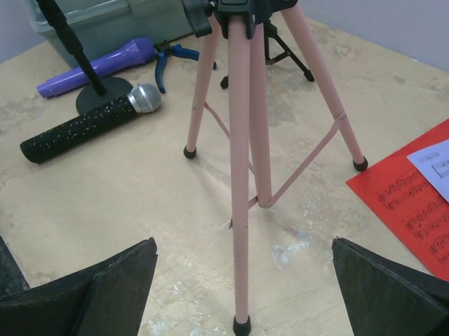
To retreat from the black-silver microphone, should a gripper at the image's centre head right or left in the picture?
Right.
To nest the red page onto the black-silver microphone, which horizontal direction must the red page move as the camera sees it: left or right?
Left.
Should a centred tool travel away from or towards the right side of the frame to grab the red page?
Towards.
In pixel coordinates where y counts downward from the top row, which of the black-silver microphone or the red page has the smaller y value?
The black-silver microphone.
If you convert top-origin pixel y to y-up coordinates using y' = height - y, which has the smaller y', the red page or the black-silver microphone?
The red page.
